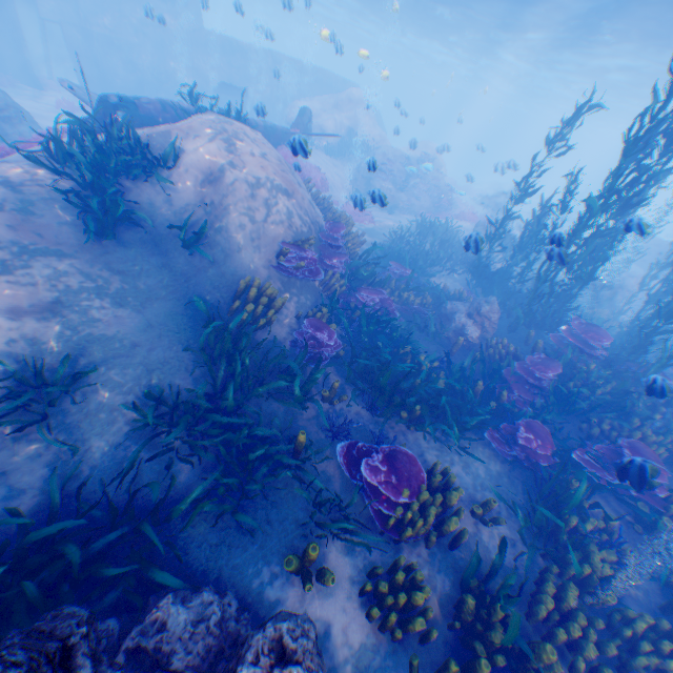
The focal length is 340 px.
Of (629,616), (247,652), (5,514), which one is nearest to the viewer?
(247,652)

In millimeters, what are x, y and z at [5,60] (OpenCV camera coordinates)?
(-20977, -17509, 21344)

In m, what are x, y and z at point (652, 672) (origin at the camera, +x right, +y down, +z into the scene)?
(4.51, 4.80, 4.80)

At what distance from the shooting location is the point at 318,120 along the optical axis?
84.7 ft

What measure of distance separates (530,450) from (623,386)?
12.8ft

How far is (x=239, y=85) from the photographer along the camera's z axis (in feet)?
77.4

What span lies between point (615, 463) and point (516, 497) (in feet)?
5.90

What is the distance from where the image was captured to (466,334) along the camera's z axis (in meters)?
10.1

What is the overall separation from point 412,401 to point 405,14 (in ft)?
130

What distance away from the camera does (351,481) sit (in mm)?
5840

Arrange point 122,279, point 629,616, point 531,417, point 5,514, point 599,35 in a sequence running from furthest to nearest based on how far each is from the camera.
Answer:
point 599,35, point 531,417, point 122,279, point 629,616, point 5,514

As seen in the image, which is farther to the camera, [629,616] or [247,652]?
[629,616]

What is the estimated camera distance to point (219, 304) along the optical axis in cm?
686

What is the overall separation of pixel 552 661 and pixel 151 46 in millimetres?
35794

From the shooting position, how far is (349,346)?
901 centimetres

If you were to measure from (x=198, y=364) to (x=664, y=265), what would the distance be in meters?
18.0

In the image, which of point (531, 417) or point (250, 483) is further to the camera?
point (531, 417)

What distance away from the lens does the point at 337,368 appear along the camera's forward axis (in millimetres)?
8141

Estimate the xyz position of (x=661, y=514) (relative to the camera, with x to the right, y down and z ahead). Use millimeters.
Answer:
(6268, 3433, 6480)

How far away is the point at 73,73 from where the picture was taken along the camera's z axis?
89.7ft

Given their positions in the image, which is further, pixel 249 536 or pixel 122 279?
pixel 122 279

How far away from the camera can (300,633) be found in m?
3.19

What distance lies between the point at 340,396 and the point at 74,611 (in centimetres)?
508
